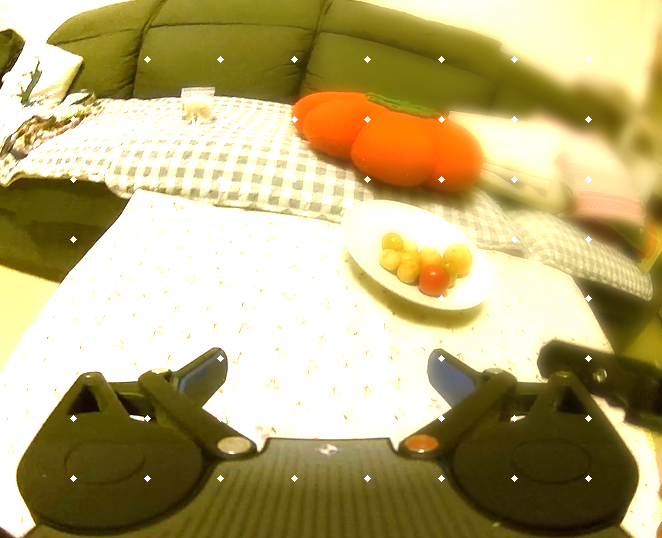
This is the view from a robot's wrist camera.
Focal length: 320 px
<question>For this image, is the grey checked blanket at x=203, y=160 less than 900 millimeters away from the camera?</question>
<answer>Yes</answer>
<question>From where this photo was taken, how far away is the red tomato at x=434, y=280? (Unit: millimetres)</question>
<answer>342 millimeters</answer>
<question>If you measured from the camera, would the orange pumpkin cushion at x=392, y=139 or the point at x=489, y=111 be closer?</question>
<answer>The orange pumpkin cushion at x=392, y=139</answer>
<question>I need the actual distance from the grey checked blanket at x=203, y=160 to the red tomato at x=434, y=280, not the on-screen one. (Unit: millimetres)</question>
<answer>367 millimeters</answer>
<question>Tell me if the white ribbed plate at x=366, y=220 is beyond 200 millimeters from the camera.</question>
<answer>Yes</answer>
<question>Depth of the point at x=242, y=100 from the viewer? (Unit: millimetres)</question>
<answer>749 millimeters</answer>
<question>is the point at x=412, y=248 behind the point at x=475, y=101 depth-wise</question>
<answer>No</answer>
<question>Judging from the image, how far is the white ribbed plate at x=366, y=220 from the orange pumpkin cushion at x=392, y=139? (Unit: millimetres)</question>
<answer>127 millimeters</answer>
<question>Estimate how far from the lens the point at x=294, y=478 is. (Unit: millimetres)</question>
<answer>51 millimeters</answer>
